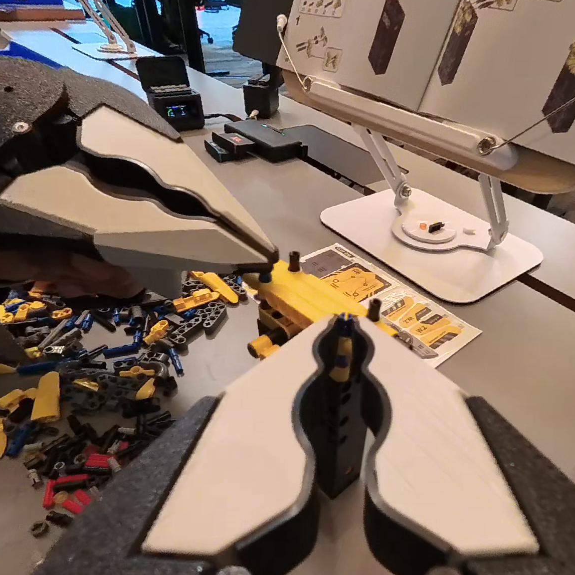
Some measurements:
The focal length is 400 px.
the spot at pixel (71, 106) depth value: 20.8 centimeters
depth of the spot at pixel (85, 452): 25.4 centimeters
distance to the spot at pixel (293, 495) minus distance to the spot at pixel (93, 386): -22.6 centimeters
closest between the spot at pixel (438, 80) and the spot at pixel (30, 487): the spot at pixel (30, 487)
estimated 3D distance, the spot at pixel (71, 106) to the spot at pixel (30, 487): 20.2 centimeters
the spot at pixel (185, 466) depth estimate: 7.7 centimeters
